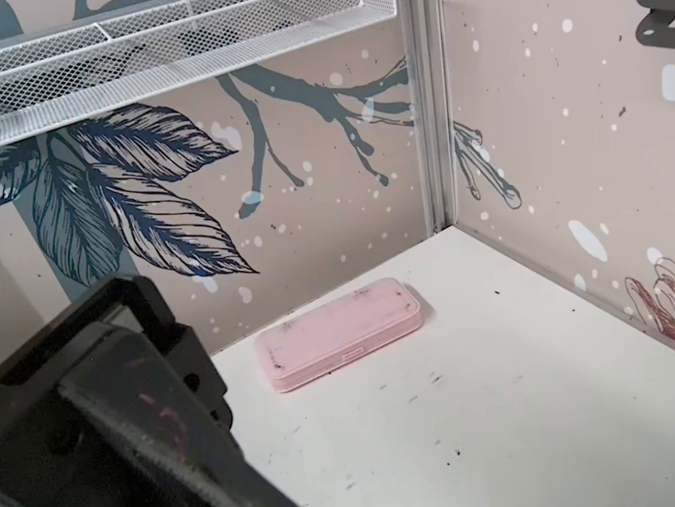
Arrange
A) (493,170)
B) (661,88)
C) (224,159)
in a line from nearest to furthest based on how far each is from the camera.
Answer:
(661,88) → (224,159) → (493,170)

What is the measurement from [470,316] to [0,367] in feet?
1.929

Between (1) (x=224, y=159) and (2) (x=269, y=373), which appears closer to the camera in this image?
(2) (x=269, y=373)

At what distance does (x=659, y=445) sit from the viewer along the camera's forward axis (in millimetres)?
461

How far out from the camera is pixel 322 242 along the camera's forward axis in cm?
82.5

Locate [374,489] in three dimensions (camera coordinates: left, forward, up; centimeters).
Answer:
(-3.7, 49.4, -21.2)

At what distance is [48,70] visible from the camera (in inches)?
21.82

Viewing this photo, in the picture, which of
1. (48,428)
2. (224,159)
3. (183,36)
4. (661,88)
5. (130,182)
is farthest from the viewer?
(224,159)

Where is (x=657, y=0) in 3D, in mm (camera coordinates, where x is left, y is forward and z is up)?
(-201, 338, 145)

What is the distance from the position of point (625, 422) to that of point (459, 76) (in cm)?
48.1

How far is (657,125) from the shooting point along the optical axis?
0.533 m

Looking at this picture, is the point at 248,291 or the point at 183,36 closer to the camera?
the point at 183,36

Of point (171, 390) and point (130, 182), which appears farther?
point (130, 182)

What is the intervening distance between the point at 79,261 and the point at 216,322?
0.193m

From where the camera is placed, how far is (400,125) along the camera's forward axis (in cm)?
82.1

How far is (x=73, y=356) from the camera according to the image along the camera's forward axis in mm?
136

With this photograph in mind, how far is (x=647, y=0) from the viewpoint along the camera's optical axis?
343 millimetres

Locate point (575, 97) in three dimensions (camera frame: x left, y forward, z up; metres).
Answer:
(-0.271, 0.609, 0.161)

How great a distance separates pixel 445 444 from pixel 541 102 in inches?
15.70

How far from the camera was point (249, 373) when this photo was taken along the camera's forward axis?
0.670 m

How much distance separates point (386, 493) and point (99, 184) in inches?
18.00

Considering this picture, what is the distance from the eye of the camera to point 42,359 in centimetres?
14.0

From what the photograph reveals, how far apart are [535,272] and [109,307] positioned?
679 mm
